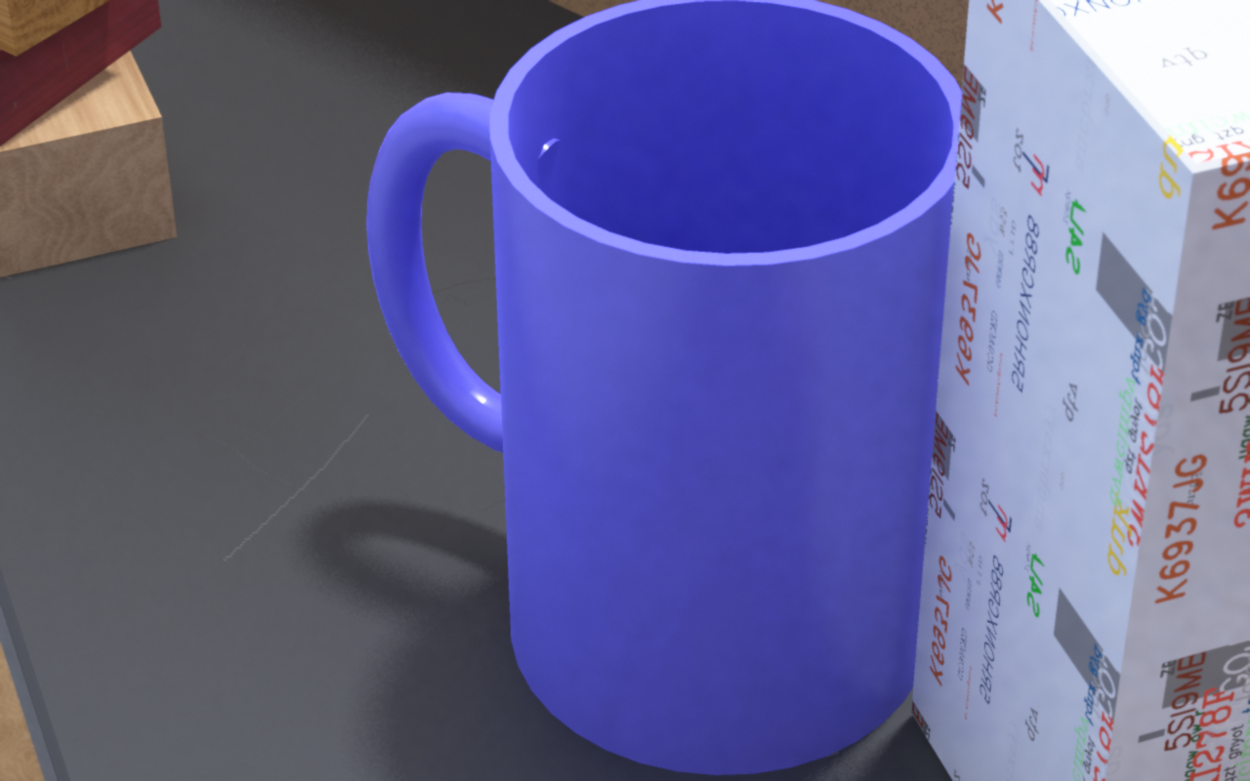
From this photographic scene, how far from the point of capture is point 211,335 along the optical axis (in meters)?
0.62

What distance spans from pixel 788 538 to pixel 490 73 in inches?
9.33

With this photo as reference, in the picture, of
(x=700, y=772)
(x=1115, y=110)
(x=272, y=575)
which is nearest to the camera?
(x=1115, y=110)

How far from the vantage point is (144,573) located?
560mm

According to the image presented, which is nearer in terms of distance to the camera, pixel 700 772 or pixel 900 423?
pixel 900 423

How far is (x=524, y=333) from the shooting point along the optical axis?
0.48m

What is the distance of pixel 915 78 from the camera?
493mm

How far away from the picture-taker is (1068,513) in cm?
44.1

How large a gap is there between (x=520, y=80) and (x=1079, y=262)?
0.367 ft

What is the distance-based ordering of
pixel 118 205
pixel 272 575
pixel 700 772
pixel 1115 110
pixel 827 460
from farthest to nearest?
pixel 118 205 → pixel 272 575 → pixel 700 772 → pixel 827 460 → pixel 1115 110

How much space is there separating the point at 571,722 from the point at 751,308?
10.8 centimetres

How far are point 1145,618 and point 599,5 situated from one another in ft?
1.03

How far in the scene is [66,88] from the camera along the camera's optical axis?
627 millimetres

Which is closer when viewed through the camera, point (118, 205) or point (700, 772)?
point (700, 772)

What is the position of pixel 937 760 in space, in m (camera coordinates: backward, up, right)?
(-0.522, -0.066, 0.055)

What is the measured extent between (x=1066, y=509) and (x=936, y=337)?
49 millimetres

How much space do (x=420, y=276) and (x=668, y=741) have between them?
3.86 inches

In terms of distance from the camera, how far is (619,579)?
19.49 inches

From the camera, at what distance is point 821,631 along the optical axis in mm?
501

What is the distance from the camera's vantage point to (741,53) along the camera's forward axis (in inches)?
20.14

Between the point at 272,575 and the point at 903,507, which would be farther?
the point at 272,575

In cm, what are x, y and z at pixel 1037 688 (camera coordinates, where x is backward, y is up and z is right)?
(-46.9, -4.8, 6.6)

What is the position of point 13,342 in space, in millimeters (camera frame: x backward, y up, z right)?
(-615, 10, -128)
